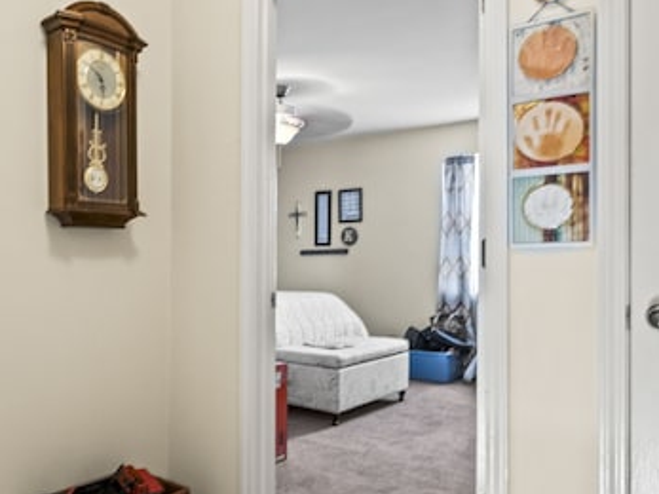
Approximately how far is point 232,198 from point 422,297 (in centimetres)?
457

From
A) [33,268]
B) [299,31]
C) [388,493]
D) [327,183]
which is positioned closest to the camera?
[33,268]

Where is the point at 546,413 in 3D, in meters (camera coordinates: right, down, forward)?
(0.56, 0.44, 1.68)

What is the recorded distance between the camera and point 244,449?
220 cm

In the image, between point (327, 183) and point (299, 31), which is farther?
point (327, 183)

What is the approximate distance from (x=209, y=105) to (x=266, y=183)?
399 millimetres

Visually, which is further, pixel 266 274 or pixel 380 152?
pixel 380 152

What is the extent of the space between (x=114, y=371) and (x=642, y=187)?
1.79 meters

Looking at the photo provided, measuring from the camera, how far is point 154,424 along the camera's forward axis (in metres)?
2.36

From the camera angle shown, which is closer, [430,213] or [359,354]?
[359,354]

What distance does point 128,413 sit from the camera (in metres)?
2.25

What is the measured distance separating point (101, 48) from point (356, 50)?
241 centimetres

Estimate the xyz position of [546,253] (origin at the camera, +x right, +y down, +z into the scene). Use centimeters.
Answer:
(56, 2, 169)

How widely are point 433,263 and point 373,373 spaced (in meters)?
2.19

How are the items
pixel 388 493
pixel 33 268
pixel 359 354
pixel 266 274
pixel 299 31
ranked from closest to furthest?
1. pixel 33 268
2. pixel 266 274
3. pixel 388 493
4. pixel 299 31
5. pixel 359 354

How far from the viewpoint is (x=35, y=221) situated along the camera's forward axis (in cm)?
192

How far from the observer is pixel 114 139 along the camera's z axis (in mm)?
2101

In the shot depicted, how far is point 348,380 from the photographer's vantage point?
14.2ft

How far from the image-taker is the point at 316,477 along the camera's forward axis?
10.2ft

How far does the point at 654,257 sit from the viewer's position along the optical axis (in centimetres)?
158

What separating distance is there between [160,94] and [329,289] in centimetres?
491

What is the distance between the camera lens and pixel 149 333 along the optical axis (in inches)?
92.6

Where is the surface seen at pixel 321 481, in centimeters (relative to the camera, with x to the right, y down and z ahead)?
(-5, 119, 306)
